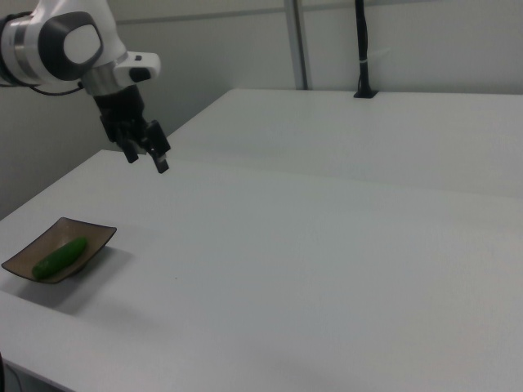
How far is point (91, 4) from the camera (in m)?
0.74
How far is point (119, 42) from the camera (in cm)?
80.1
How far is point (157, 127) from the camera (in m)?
0.85
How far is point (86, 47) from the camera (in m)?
0.71
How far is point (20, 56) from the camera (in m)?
0.69
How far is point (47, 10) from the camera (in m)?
0.69
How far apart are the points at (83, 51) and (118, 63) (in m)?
0.09
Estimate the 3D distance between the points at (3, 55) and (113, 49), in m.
0.16
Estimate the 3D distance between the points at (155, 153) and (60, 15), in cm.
26.9
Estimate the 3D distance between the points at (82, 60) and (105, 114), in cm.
14.6
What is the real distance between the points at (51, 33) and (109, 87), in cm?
14.3
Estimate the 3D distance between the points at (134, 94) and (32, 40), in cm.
19.7
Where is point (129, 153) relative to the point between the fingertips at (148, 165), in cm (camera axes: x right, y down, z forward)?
-3.9, -2.4, 1.3
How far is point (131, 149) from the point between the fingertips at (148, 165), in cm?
5.0
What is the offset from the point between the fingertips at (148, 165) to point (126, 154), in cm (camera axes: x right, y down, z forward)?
-4.4, -2.1, 0.9
